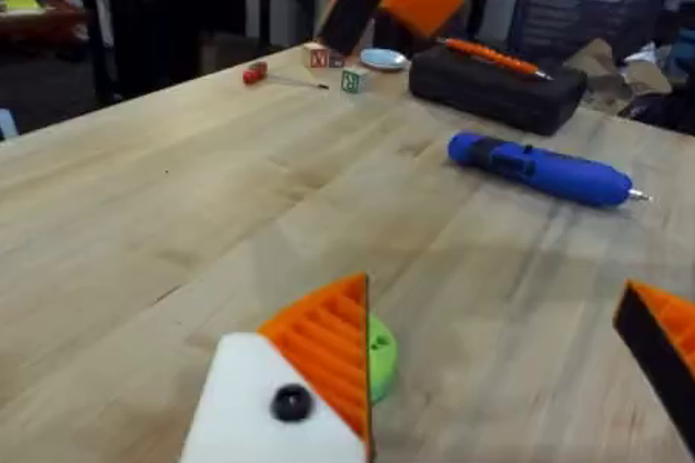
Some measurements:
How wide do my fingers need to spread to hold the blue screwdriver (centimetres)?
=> 4.3 cm
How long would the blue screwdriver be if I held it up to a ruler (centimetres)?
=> 23.6 cm
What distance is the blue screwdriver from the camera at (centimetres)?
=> 60.7 cm
